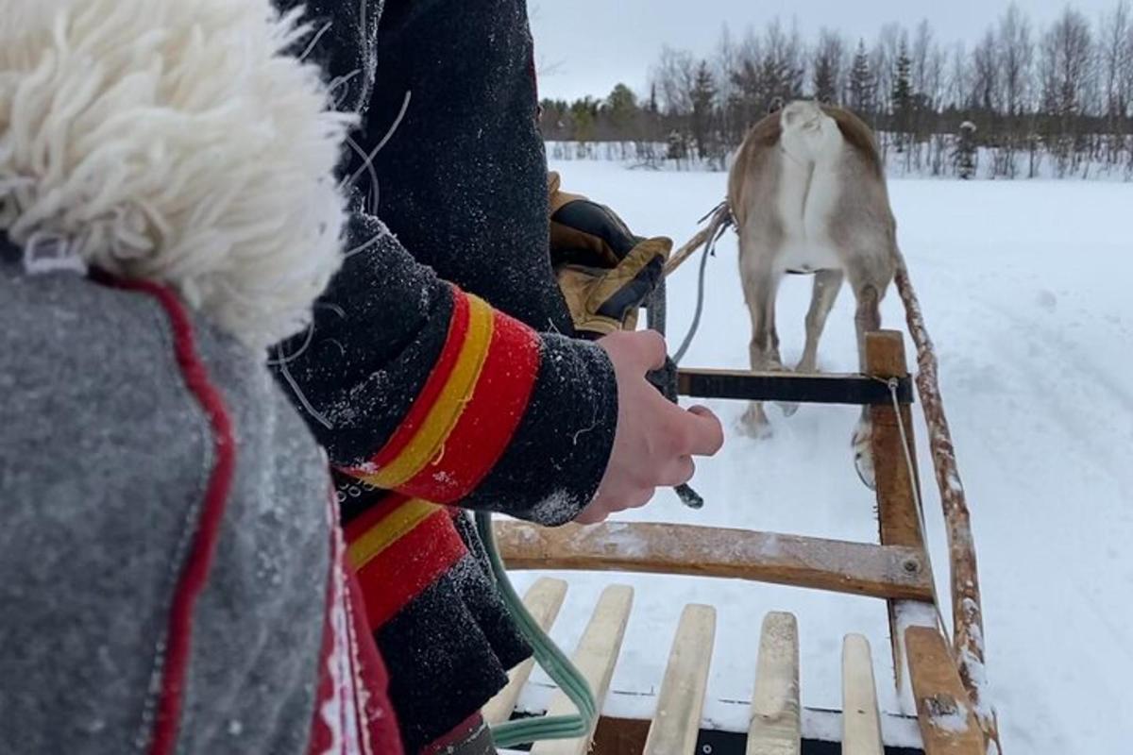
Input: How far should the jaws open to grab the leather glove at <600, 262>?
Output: 10 centimeters.
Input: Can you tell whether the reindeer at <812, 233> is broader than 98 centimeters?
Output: No.
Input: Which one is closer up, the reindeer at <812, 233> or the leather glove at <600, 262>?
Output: The leather glove.
